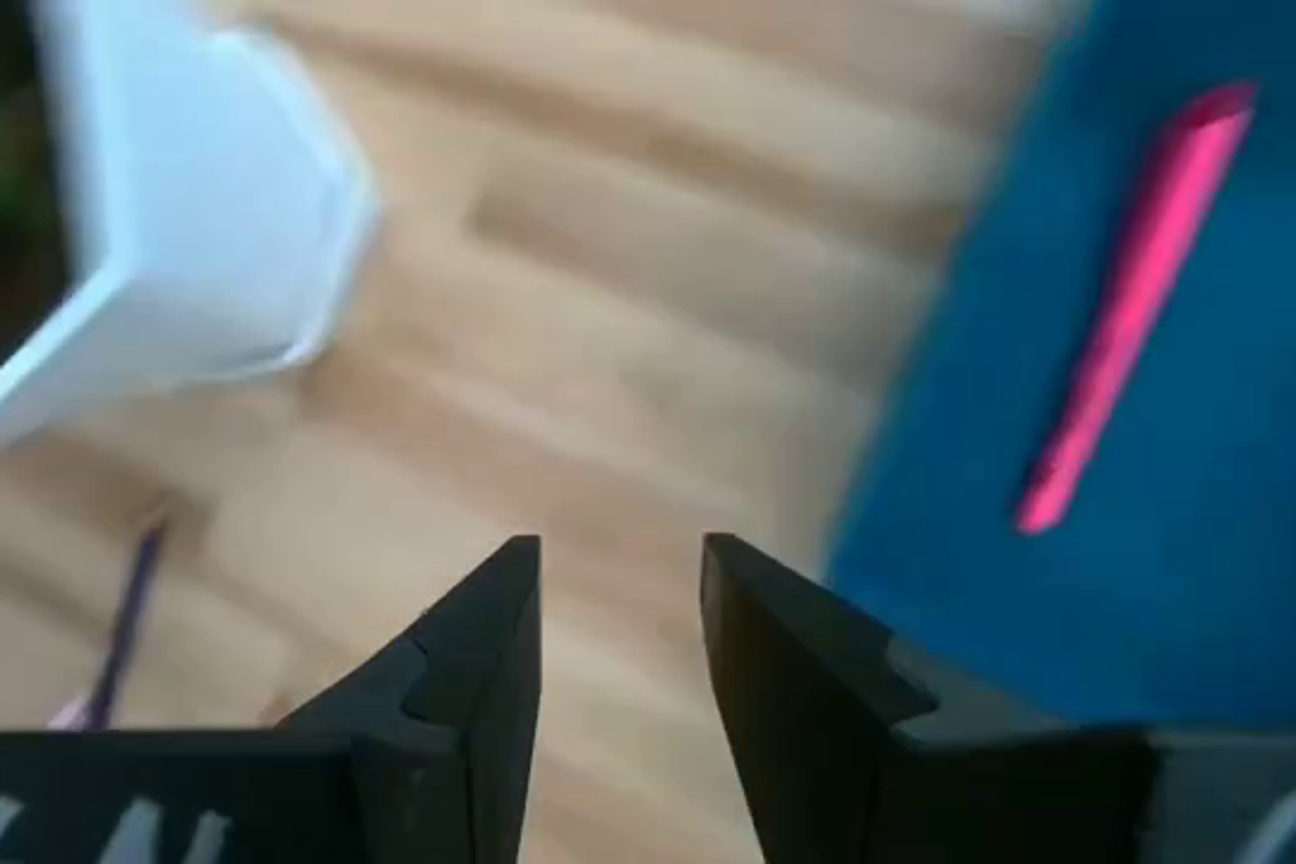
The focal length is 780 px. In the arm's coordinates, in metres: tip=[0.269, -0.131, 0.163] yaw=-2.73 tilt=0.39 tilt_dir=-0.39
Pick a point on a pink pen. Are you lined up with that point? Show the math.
Pink pen: pixel (1201, 140)
Spot straight below the gripper: (723, 448)
Offset right in the picture ~ 0.135 m
Offset up in the picture ~ 0.095 m
Picture right, in the arm's axes = (cos(yaw), sin(yaw)) = (cos(-2.73), sin(-2.73)) = (-0.916, -0.400)
Picture up, in the arm's axes = (-sin(yaw), cos(yaw)) = (0.400, -0.916)
Move = offset right * picture right + offset up * picture up = 0.135 * (-0.916, -0.400) + 0.095 * (0.400, -0.916) = (-0.086, -0.141) m
Target = tip + move = (0.269, -0.131) + (-0.086, -0.141) = (0.183, -0.272) m
Distance to move = sqrt((-0.086)**2 + (-0.141)**2) = 0.165 m
Lined up (within 0.02 m)? 0.165 >= 0.02, so no
